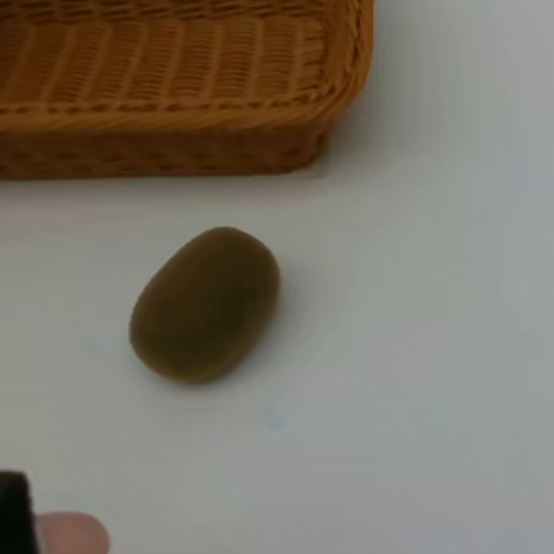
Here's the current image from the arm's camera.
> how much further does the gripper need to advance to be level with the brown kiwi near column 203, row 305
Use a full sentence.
In the pointing direction, the distance still to close between the jaws and the brown kiwi near column 203, row 305 is 313 mm.
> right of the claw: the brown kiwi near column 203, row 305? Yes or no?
no
